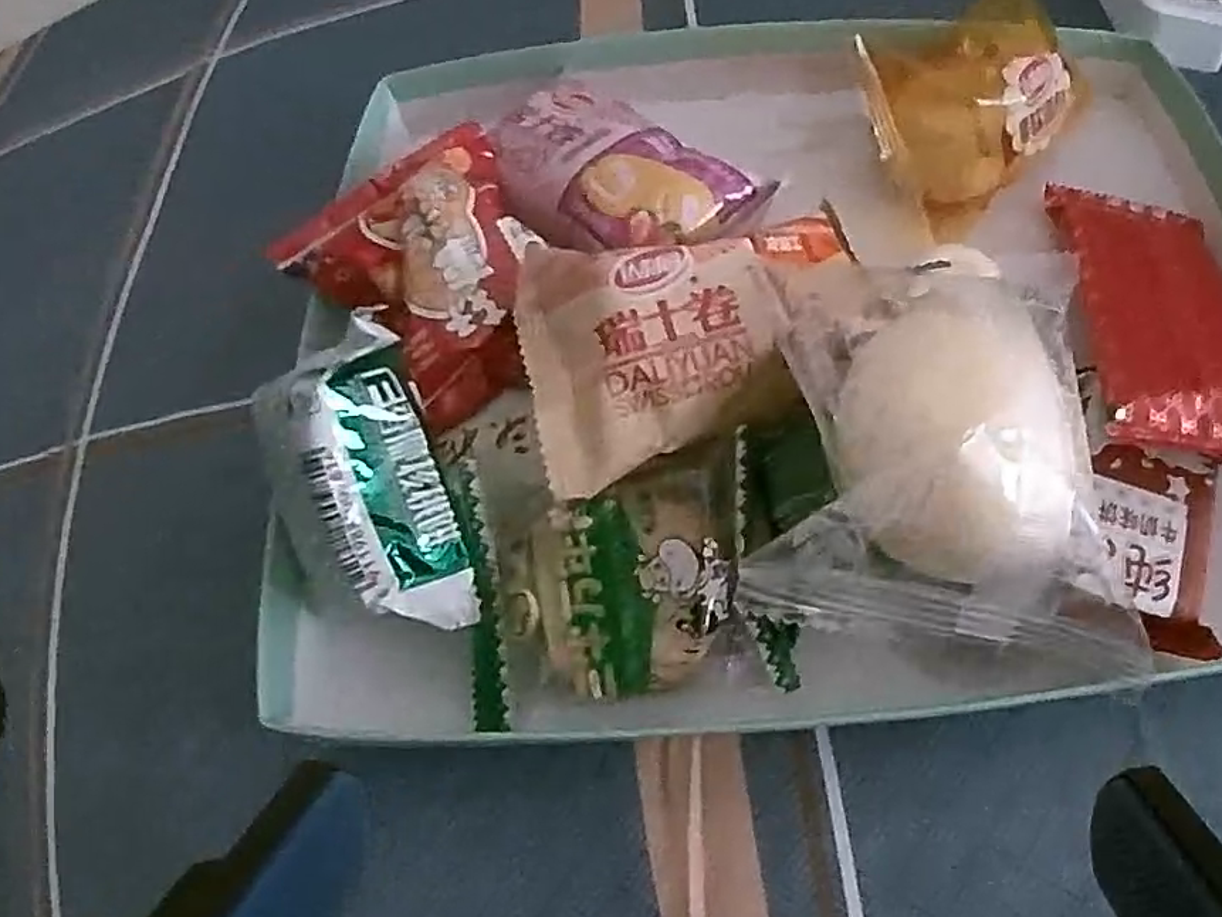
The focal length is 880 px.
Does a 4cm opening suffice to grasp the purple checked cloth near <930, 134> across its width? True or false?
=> purple checked cloth not found
